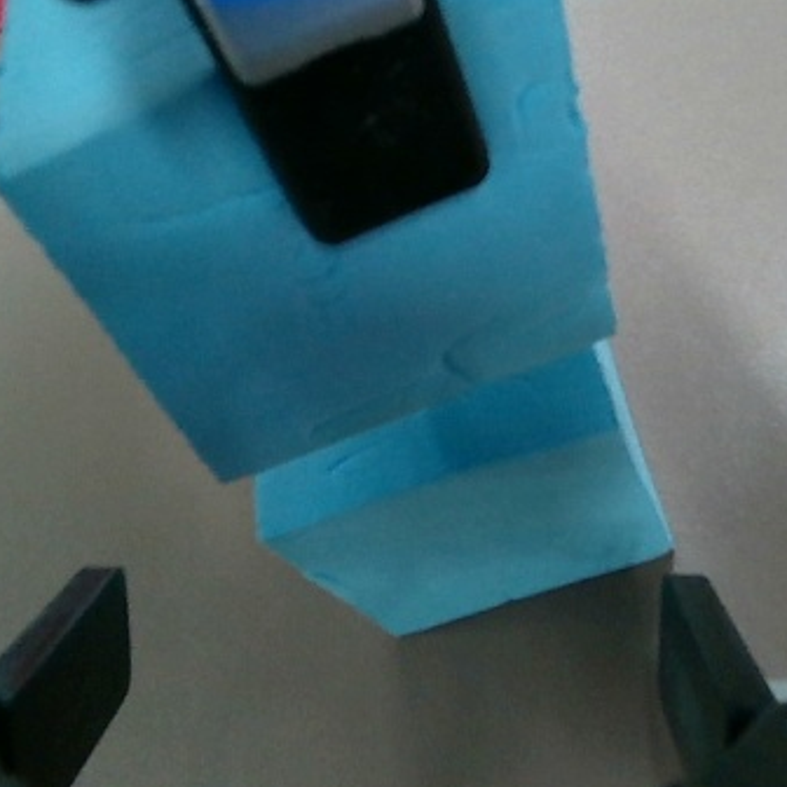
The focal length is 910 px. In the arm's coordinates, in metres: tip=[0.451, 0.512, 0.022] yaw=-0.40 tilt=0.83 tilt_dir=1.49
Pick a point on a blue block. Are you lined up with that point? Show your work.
Blue block: at (500, 495)
Spot straight below the gripper: (466, 643)
Gap right in the image ~ 0.023 m
Gap up in the image ~ 0.011 m
Image right, in the arm's axes = (cos(yaw), sin(yaw)) = (cos(-0.40), sin(-0.40)) = (0.921, -0.389)
Image up, in the arm's axes = (-sin(yaw), cos(yaw)) = (0.389, 0.921)
Move = gap right * image right + gap up * image up = 0.023 * (0.921, -0.389) + 0.011 * (0.389, 0.921) = (0.025, 0.001) m
Goal = tip + move = (0.451, 0.512) + (0.025, 0.001) = (0.476, 0.513) m
Distance to move = sqrt(0.025**2 + 0.001**2) = 0.025 m
Lined up (within 0.02 m)? 0.025 >= 0.02, so no
